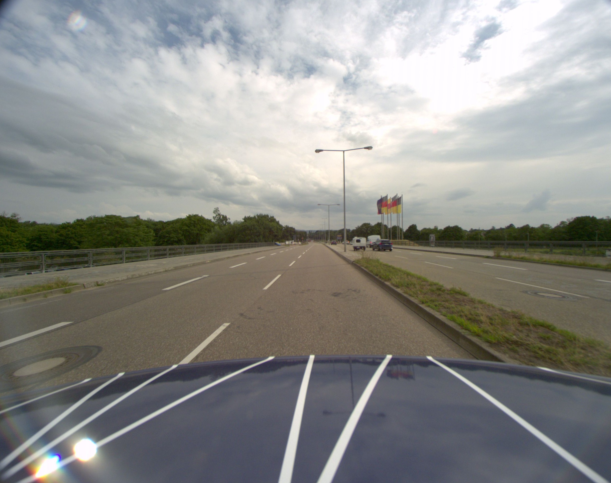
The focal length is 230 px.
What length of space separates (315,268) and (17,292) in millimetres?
11124

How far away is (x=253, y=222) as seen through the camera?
195 feet

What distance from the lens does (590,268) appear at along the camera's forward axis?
38.1ft

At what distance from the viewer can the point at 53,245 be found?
71776 mm

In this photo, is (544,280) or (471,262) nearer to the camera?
(544,280)

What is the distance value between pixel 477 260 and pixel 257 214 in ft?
198

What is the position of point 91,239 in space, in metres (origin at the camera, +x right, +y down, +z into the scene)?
(-57.73, -0.52, 63.38)

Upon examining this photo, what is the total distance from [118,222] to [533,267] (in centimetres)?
8157

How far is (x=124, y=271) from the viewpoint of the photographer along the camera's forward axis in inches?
516

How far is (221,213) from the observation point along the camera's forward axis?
75.0 metres

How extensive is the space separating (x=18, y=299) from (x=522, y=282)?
56.2 feet

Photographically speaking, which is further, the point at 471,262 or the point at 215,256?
the point at 215,256

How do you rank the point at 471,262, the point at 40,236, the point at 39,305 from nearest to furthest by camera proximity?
the point at 39,305 → the point at 471,262 → the point at 40,236

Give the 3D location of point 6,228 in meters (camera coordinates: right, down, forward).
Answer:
(-73.19, -3.08, 58.35)

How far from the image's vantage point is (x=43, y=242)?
229ft

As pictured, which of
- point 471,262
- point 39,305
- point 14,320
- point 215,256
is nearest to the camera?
point 14,320

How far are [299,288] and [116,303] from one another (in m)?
5.52

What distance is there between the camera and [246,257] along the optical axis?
80.0 ft

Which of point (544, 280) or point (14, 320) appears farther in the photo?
point (544, 280)

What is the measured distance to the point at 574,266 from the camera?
12330 mm

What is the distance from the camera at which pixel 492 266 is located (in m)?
14.0

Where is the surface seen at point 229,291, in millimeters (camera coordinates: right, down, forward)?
(-2625, 1716, 8014)

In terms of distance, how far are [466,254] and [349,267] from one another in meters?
16.4
